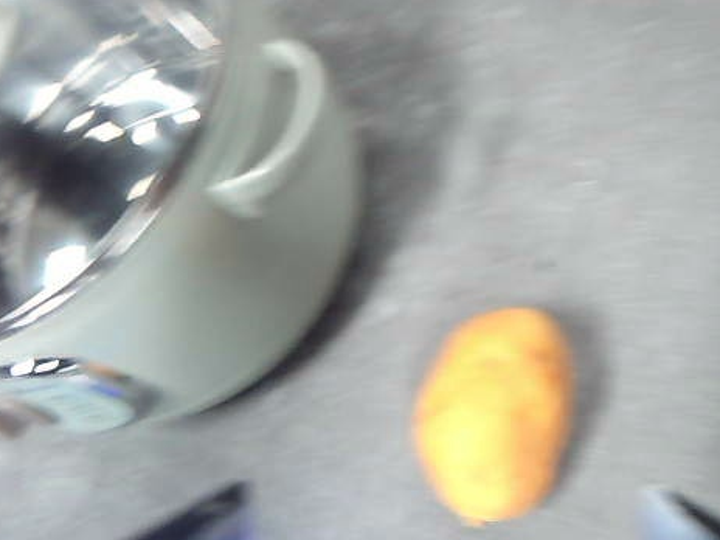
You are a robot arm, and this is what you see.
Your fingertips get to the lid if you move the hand 205 mm left, 70 mm up and 305 mm forward.
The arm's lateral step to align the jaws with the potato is 20 mm right.
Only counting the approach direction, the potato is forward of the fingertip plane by 146 mm.
